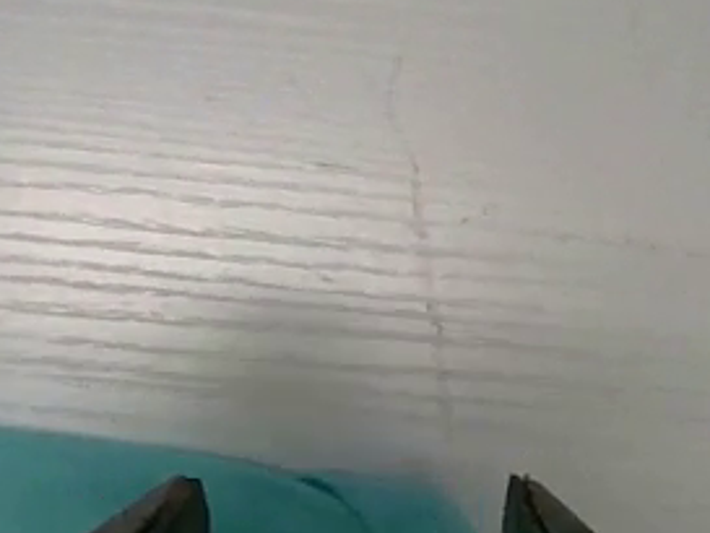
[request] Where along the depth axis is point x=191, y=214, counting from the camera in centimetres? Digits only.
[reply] 20
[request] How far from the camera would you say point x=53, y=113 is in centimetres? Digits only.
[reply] 20
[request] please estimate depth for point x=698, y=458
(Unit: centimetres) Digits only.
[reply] 20
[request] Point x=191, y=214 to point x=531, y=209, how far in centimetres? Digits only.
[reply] 7
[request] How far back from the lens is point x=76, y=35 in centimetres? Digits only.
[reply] 20
